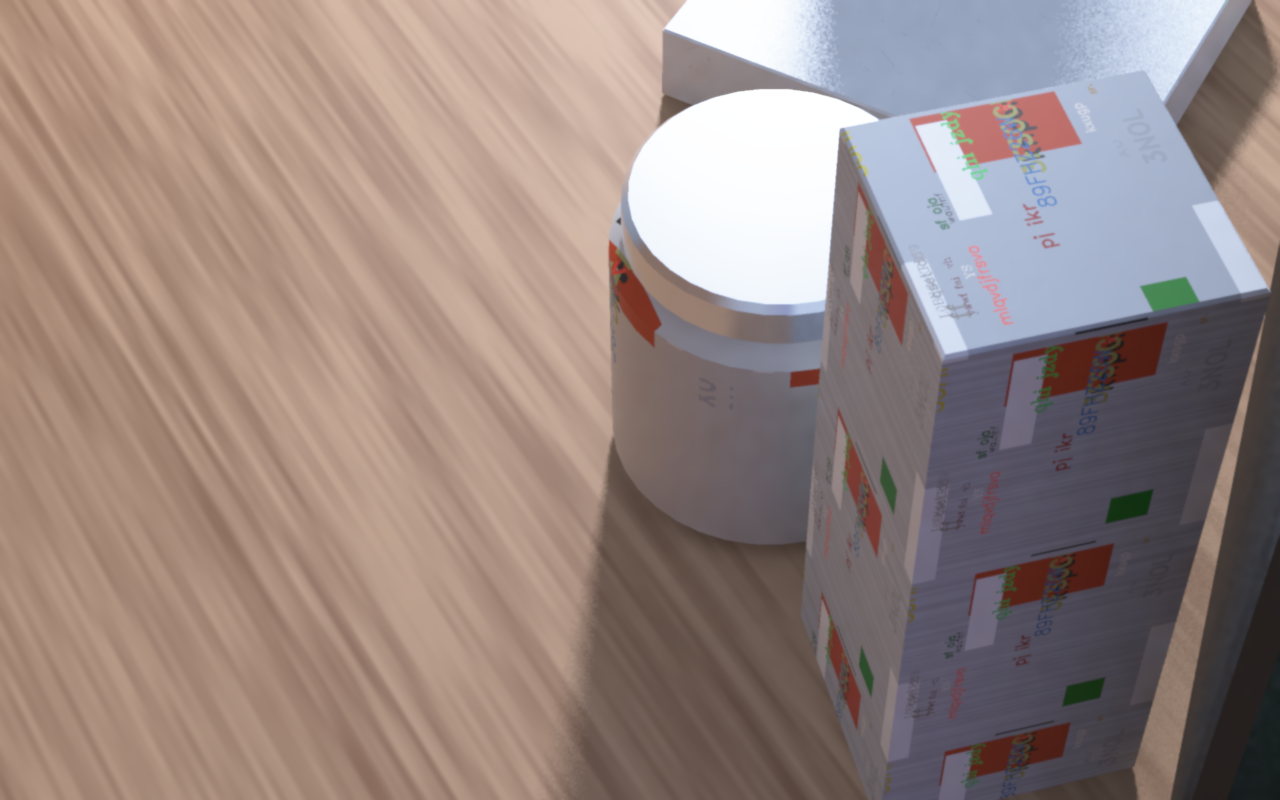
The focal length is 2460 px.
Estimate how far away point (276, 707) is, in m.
0.666
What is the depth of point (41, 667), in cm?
67.5
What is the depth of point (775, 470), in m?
0.666
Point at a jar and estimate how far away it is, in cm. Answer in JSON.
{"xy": [725, 310], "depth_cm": 62.4}
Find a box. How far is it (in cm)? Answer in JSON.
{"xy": [1016, 432], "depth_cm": 52.1}
